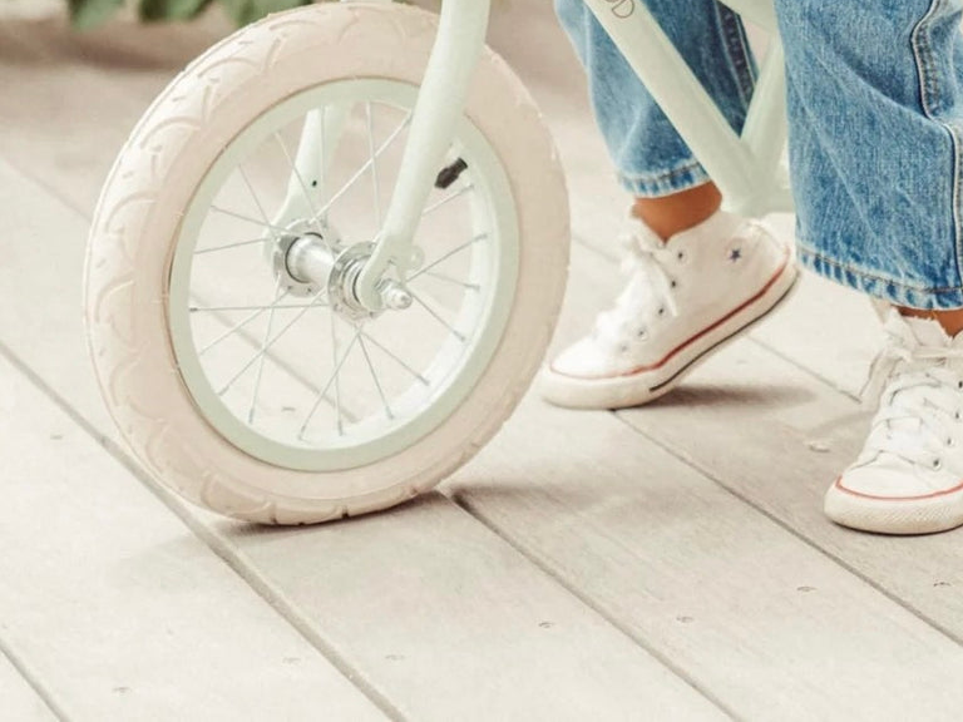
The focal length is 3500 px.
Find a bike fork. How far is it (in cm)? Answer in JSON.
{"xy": [425, 117], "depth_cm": 200.0}
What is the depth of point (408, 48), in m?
2.007
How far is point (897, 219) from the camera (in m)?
2.057
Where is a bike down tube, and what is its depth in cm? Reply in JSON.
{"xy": [621, 0], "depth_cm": 206.1}
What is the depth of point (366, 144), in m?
2.777
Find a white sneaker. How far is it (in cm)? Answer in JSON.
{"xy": [672, 311], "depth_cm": 224.2}
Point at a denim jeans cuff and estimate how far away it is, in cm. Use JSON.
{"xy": [898, 285], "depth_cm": 207.1}
